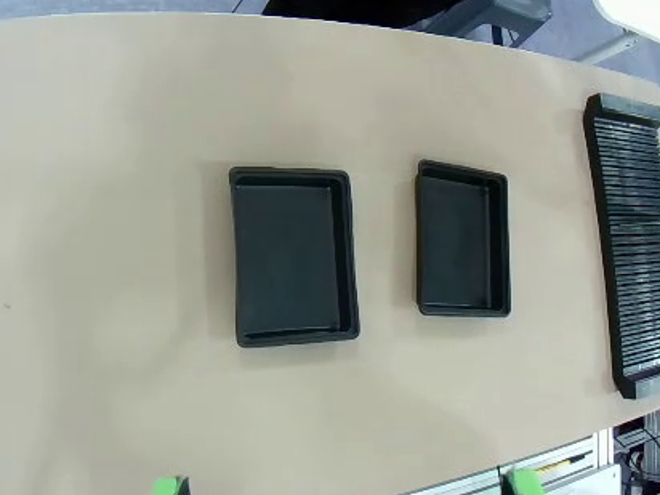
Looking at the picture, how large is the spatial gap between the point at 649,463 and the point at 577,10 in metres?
1.902

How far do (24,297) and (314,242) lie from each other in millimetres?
323

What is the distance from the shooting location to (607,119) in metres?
0.844

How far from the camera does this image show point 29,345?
0.526m

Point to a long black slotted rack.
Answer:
(641,261)

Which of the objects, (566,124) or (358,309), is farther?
(566,124)

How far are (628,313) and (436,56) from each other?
1.600ft

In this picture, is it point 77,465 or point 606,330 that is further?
point 606,330

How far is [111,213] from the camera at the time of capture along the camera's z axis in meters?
0.576

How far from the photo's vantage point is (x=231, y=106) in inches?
25.22

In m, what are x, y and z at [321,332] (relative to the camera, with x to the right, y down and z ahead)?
(-0.010, 0.092, 0.625)

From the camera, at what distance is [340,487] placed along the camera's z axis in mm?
632

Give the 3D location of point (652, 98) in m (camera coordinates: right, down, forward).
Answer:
(0.601, -0.295, 0.947)

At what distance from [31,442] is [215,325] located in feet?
0.769

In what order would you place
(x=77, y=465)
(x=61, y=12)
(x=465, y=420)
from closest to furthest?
(x=77, y=465)
(x=465, y=420)
(x=61, y=12)

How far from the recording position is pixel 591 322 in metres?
0.812

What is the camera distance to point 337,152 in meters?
0.684

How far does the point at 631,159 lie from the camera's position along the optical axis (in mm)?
862
